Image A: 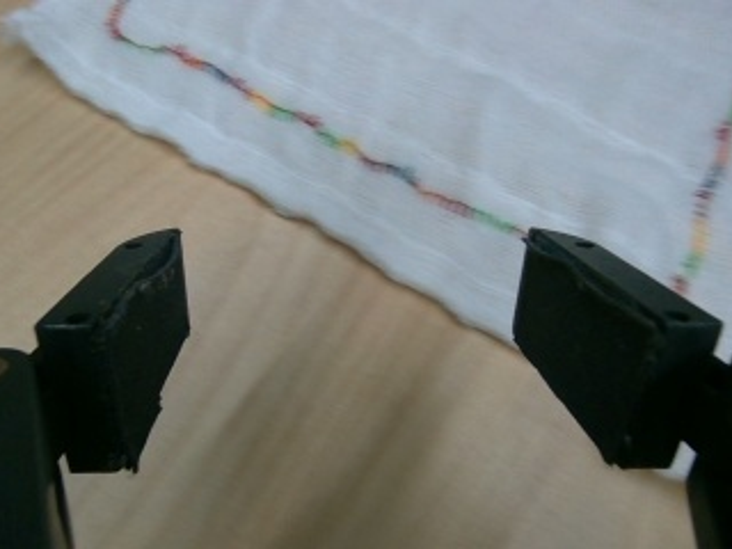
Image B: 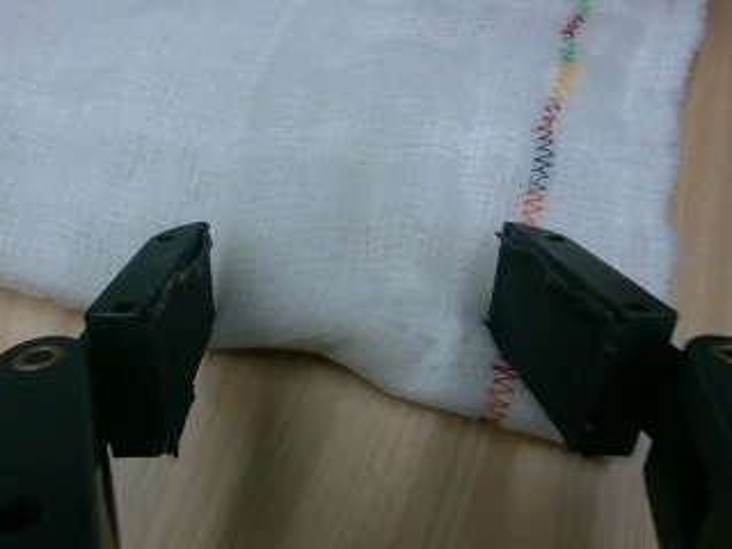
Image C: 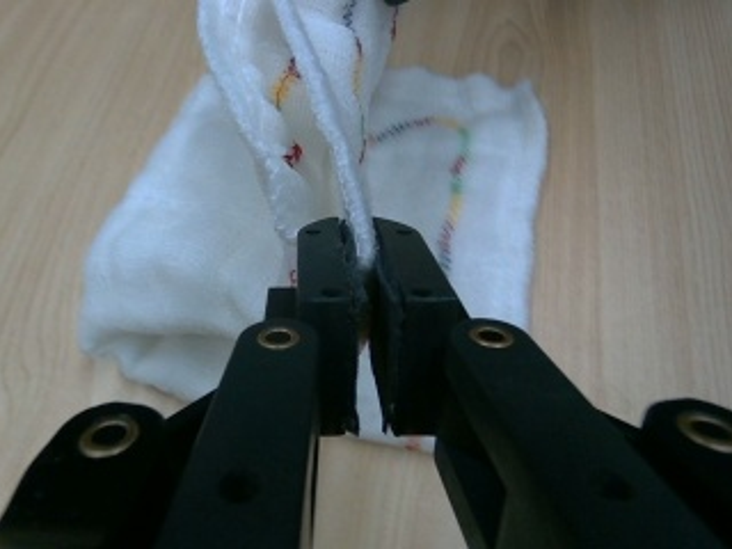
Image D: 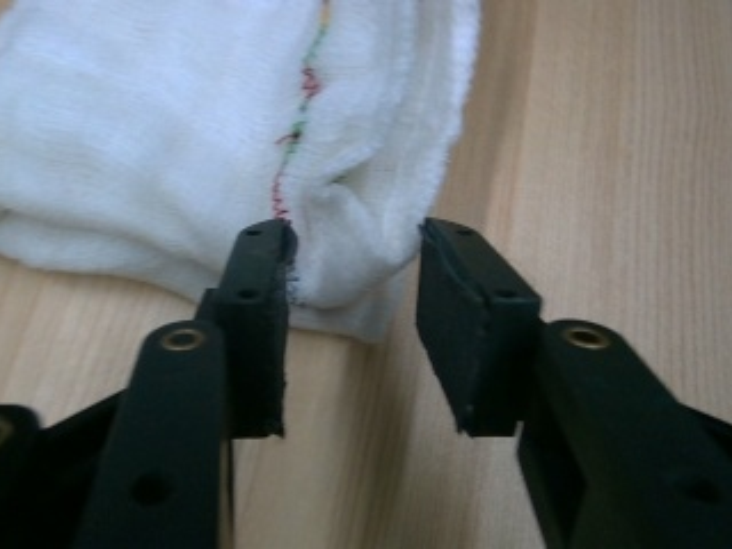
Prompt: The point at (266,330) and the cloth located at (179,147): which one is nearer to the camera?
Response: point at (266,330)

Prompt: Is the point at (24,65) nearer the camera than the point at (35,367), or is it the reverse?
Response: point at (24,65)

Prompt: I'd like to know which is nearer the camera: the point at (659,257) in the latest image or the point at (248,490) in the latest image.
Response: point at (248,490) in the latest image

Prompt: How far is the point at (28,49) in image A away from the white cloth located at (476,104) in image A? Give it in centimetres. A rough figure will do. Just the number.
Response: 16

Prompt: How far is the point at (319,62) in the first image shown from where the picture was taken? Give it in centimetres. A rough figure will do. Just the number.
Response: 18

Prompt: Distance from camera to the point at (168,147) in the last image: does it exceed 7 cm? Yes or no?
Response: Yes.

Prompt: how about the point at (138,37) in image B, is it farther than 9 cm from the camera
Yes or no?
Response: Yes.

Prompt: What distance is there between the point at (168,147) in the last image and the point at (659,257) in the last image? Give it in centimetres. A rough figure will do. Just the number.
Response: 13

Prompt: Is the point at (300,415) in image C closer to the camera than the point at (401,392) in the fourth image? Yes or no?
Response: Yes.

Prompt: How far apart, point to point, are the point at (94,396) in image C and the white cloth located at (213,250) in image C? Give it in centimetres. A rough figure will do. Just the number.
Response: 6

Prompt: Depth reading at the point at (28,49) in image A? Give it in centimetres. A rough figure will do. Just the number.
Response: 17

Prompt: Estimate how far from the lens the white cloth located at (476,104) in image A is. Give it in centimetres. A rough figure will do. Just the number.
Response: 18

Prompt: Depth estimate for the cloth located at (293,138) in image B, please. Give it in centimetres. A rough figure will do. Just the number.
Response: 11

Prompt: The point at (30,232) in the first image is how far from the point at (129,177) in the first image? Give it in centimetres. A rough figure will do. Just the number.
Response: 3

